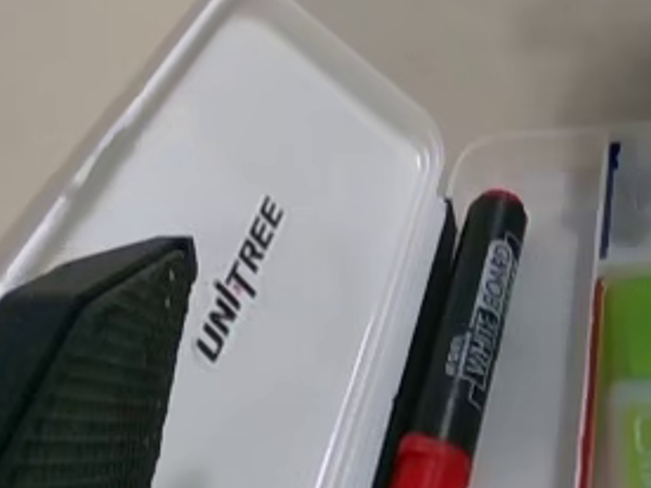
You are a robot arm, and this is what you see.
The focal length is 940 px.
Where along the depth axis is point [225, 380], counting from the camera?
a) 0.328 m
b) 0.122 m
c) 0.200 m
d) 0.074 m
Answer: c
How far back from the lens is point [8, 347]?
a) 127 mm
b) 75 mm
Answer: b
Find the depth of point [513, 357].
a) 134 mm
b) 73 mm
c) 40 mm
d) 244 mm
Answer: d
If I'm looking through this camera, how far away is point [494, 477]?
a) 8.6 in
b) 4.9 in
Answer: a
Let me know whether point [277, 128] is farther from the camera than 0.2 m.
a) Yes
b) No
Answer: a
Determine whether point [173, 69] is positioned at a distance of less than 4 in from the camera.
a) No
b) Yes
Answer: a
